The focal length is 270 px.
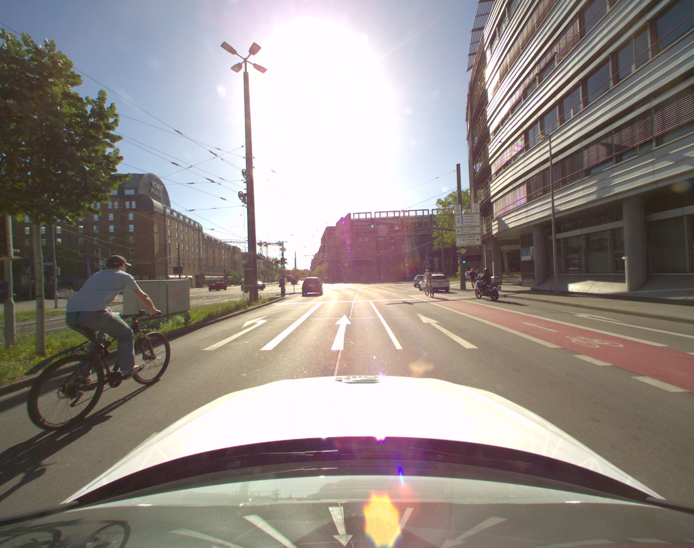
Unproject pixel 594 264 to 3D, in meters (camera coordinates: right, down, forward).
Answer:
(13.10, -0.50, 13.89)

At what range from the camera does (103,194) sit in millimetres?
5573

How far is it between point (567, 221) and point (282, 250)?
19861mm

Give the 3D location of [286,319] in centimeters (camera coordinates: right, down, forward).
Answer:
(-217, 161, 959)

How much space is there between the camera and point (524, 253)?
22224 millimetres

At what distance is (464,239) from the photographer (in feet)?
79.3

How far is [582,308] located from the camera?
10222mm

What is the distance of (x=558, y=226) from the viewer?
16.4m

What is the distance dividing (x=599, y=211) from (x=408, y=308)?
11275 mm

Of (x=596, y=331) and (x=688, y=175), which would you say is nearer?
(x=596, y=331)

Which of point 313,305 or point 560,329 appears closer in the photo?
point 560,329

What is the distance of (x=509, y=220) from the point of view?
1967cm

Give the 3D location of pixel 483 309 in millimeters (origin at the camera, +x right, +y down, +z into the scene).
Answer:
(5576, 1437, 10809)

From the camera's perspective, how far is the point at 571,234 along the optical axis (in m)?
15.1

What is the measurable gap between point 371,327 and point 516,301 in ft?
30.7

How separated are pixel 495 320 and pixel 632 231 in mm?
8533

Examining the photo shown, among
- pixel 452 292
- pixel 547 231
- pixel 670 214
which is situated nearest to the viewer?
pixel 670 214

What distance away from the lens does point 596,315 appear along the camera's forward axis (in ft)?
27.9

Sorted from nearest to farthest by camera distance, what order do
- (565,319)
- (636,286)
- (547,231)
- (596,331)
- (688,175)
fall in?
(596,331) < (565,319) < (688,175) < (636,286) < (547,231)

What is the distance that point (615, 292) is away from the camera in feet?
38.7

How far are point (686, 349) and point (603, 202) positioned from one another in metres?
9.95

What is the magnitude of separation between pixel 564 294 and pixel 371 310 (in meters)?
10.6

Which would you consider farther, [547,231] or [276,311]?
[547,231]
